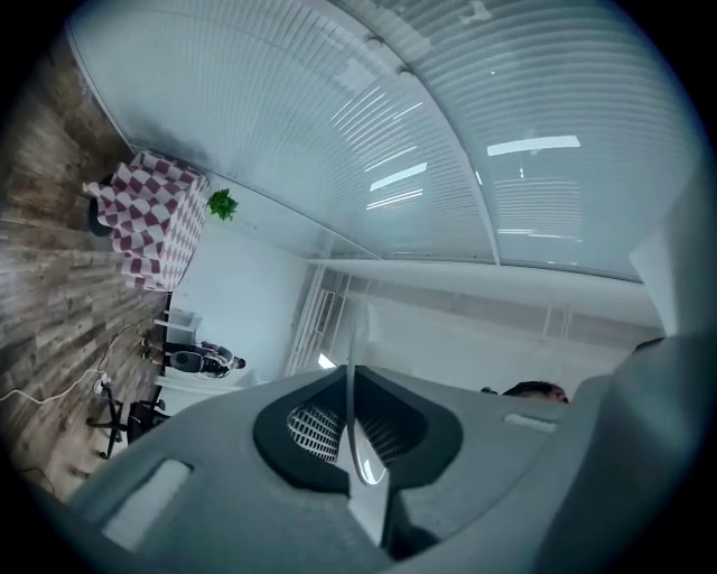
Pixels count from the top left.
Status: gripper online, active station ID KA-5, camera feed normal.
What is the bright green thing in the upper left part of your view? A leafy plant
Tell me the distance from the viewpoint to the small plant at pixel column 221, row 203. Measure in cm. 79
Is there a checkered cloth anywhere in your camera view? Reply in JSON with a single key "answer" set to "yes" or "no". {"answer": "yes"}
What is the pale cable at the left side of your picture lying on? The pale cable is lying on the wood-look floor.
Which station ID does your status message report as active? KA-5
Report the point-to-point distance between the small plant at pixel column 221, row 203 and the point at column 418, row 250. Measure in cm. 142
